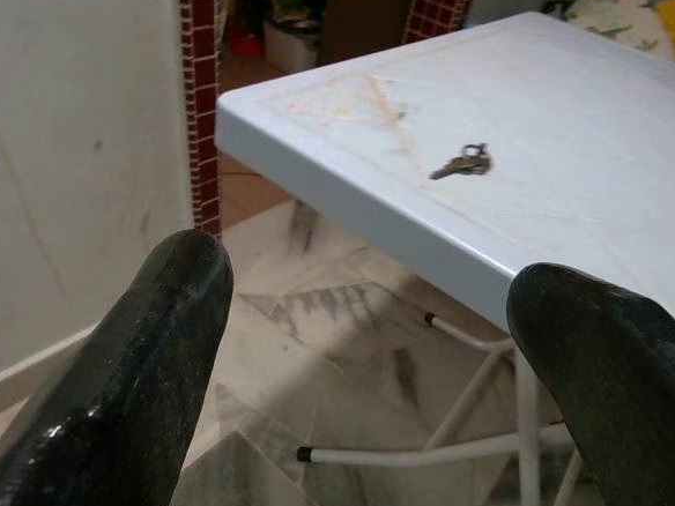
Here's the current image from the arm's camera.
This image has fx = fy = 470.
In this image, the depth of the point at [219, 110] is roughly thirty-nine centimetres.
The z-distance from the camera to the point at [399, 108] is forty-four centimetres.
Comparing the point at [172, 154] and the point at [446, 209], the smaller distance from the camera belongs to the point at [446, 209].
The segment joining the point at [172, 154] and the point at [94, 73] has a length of twenty-one centimetres.
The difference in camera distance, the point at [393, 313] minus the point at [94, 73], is fifty-one centimetres.
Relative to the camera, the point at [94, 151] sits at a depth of seventy-seven centimetres.
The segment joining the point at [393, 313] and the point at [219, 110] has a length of ninety centimetres.
